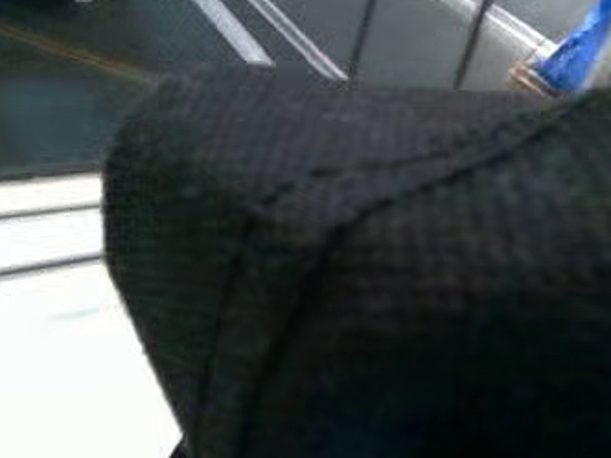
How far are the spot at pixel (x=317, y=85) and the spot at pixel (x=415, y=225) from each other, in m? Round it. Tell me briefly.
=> roughly 0.04 m
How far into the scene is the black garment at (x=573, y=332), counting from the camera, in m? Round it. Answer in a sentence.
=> Its depth is about 0.07 m.
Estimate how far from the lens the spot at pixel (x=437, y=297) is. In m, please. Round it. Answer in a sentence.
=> That's 0.08 m.
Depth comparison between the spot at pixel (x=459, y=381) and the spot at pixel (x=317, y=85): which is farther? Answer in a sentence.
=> The spot at pixel (x=317, y=85) is farther.
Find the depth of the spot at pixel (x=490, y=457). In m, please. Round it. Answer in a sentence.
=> The spot at pixel (x=490, y=457) sits about 0.08 m away.
